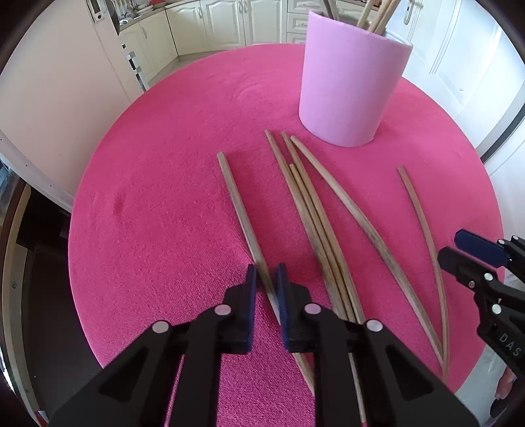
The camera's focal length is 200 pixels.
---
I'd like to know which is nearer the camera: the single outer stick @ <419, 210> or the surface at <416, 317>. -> The surface at <416, 317>.
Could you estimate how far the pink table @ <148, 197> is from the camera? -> 0.151 m.
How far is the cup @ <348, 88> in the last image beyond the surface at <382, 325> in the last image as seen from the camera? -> 0.048 m.
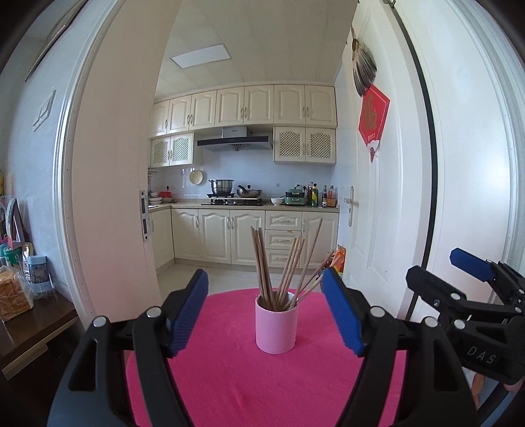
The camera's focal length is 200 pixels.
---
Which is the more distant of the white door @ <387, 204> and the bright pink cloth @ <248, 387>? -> The white door.
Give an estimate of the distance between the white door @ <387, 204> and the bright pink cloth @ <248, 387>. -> 0.748 m.
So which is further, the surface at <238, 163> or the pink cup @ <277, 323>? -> The surface at <238, 163>.
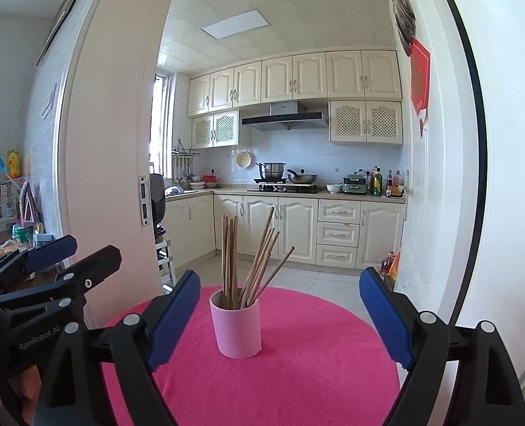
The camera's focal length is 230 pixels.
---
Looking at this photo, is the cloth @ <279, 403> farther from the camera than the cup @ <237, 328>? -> No.
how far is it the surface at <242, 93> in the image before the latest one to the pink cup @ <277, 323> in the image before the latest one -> 2.634 m.
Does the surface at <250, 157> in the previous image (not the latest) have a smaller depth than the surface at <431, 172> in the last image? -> No.
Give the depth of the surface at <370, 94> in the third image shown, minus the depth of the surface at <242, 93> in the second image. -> -0.298 m.
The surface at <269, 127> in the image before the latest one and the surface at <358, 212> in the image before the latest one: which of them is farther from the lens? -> The surface at <269, 127> in the image before the latest one.
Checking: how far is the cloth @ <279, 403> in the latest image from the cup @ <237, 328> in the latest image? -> 0.137 m.
